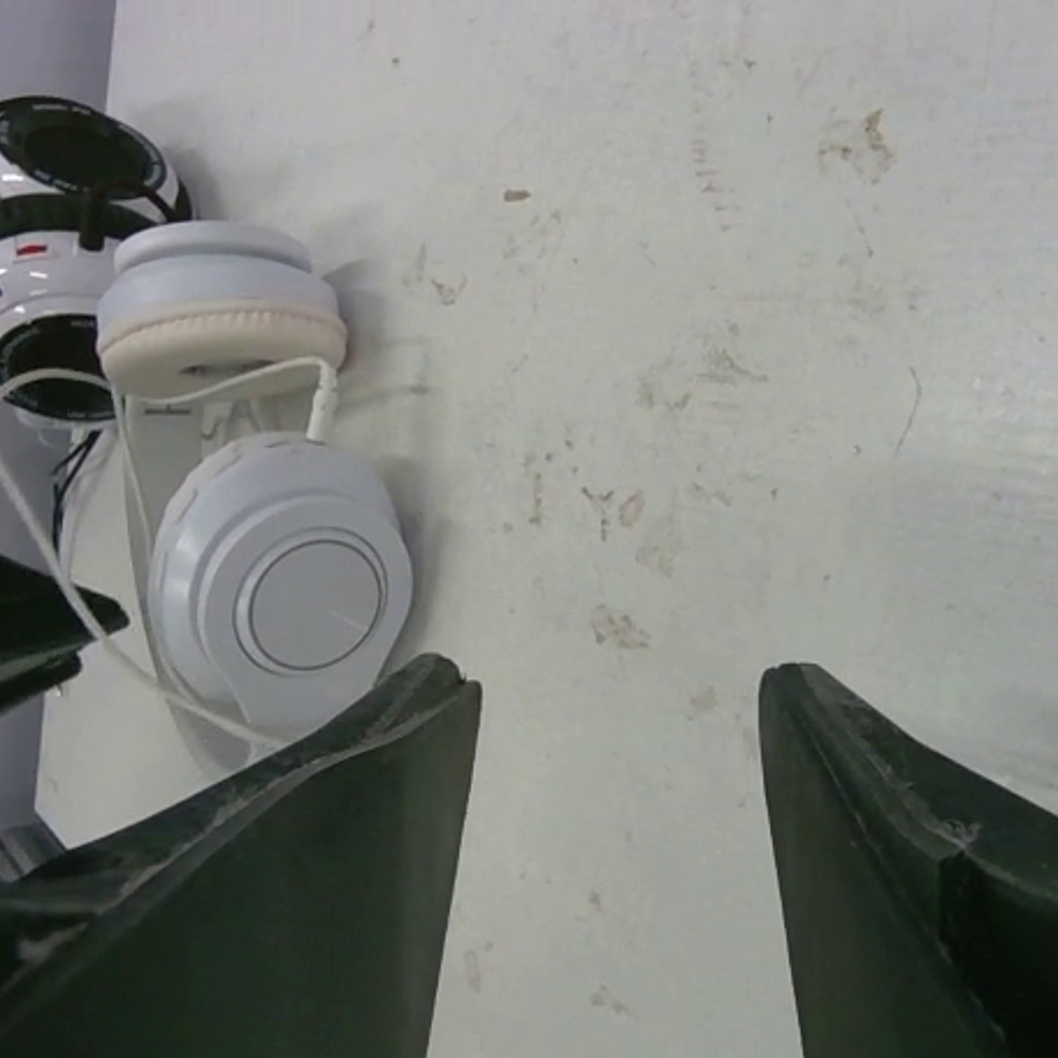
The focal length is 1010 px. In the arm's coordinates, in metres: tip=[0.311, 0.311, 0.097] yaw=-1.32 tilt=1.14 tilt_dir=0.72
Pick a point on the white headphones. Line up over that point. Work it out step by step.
White headphones: pixel (281, 574)
Spot straight below the gripper: (910, 664)
Gap right in the image ~ -0.189 m
Gap up in the image ~ 0.024 m
Image right, in the arm's axes = (cos(yaw), sin(yaw)) = (cos(-1.32), sin(-1.32)) = (0.248, -0.969)
Image up, in the arm's axes = (-sin(yaw), cos(yaw)) = (0.969, 0.248)
Move = gap right * image right + gap up * image up = -0.189 * (0.248, -0.969) + 0.024 * (0.969, 0.248) = (-0.024, 0.189) m
Target = tip + move = (0.311, 0.311) + (-0.024, 0.189) = (0.287, 0.500) m
Distance to move = sqrt((-0.024)**2 + 0.189**2) = 0.191 m
Lined up to begin with (within 0.02 m)? 0.191 >= 0.02, so no
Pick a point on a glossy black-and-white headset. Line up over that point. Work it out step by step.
Glossy black-and-white headset: pixel (56, 184)
Spot straight below the gripper: (910, 664)
Gap right in the image ~ -0.339 m
Gap up in the image ~ 0.188 m
Image right, in the arm's axes = (cos(yaw), sin(yaw)) = (cos(-1.32), sin(-1.32)) = (0.248, -0.969)
Image up, in the arm's axes = (-sin(yaw), cos(yaw)) = (0.969, 0.248)
Move = gap right * image right + gap up * image up = -0.339 * (0.248, -0.969) + 0.188 * (0.969, 0.248) = (0.098, 0.375) m
Target = tip + move = (0.311, 0.311) + (0.098, 0.375) = (0.409, 0.686) m
Distance to move = sqrt(0.098**2 + 0.375**2) = 0.388 m
Lined up to begin with (within 0.02 m)? 0.388 >= 0.02, so no
